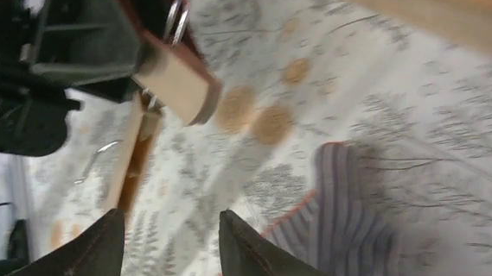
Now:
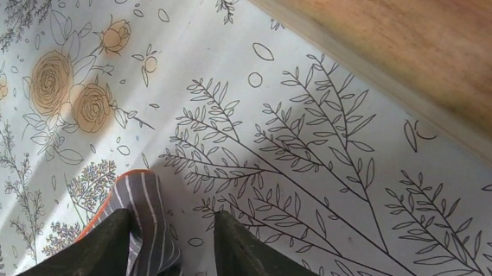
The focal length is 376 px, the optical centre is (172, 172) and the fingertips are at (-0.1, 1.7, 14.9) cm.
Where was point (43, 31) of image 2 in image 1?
[231, 73]
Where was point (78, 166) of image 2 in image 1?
[254, 171]
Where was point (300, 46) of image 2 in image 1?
[475, 59]
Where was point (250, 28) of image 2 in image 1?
[424, 51]
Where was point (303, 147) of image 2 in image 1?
[480, 137]
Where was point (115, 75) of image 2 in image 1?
[294, 98]
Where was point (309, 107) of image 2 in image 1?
[485, 105]
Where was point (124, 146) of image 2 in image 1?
[301, 151]
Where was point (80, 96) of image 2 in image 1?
[261, 117]
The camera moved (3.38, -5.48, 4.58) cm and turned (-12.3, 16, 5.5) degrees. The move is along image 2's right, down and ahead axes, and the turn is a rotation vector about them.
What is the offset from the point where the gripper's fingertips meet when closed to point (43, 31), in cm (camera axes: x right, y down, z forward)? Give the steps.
Match in image 1: (231, 73)
Lens distortion: small
Corrected for the turn = (231, 73) rotated by (12.3, -16, -5.5) degrees = (111, -21)
Disparity in x = 111 − 43 = 68 px
Pixels from centre = 111 − 172 = -61 px
Depth = (focal length × move right − pixels from centre × move ahead) ÷ disparity = (376 × 3.38 − (-61) × 4.58) ÷ 68 = (1270.88 − (-279.38)) ÷ 68 = 1550.26 ÷ 68 = 22.8 cm
Right of the camera ≈ -7.9 cm
Down from the camera ≈ -8.7 cm
Offset = (right, down, depth) − fingertips = (-7.9, -8.7, 22.8) − (-0.1, 1.7, 14.9) = (-7.8, -10.4, 7.9) cm
Between the fingers? no
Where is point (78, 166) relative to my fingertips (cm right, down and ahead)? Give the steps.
Match in image 1: (254, 171)
Lens distortion: small
Corrected for the turn = (254, 171) rotated by (12.3, -16, -5.5) degrees = (144, 87)
Disparity in y = 87 − 166 = -79 px
Pixels from centre = 87 − 172 = -85 px
Depth = (focal length × move down − pixels from centre × move ahead) ÷ disparity = (376 × (-5.48) − (-85) × 4.58) ÷ (-79) = (-2060.48 − (-389.3)) ÷ (-79) = -1671.18 ÷ (-79) = 21.2 cm
Right of the camera = (x − centre x) × depth ÷ focal length = (78 − 172) × 21.2 ÷ 376 = -5.3 cm
Down from the camera = (y − centre y) × depth ÷ focal length = (166 − 172) × 21.2 ÷ 376 = -0.3 cm
Offset = (right, down, depth) − fingertips = (-5.3, -0.3, 21.2) − (-0.1, 1.7, 14.9) = (-5.2, -2.0, 6.3) cm
Between the fingers? no
